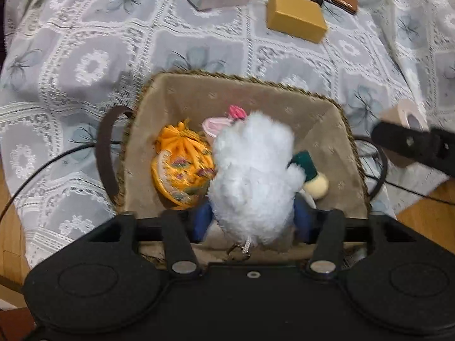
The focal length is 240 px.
Q1. If a tracker's offset is estimated x minus true x (rightward positive), and it put the estimate on the orange floral pouch at [183, 164] when the truth was the white fluffy plush at [254, 176], is the offset negative or positive?
A1. Negative

Q2. If two balls were rolled at equal speed straight from the camera, one to the cream ball at [315, 183] and one to the tape roll at [407, 117], which object would be hit later, the cream ball at [315, 183] or the tape roll at [407, 117]?
A2. The cream ball

Q3. Looking from the camera, where would a wedge on the white fluffy plush at [254, 176] stop it from drifting sideways into the orange floral pouch at [183, 164], right or left?
A3. Left

Q4. Which vertical edge of the picture, left or right, is nearest to the tape roll at [407, 117]?
A4. Right

Q5. On which side should I place a label so it stays clear of the cream ball at [315, 183], left or right?
A5. Left

Q6. Keeping the tape roll at [407, 117] visible while masking the cream ball at [315, 183], from which side of the image should a card slide in: left or right?
A6. Left

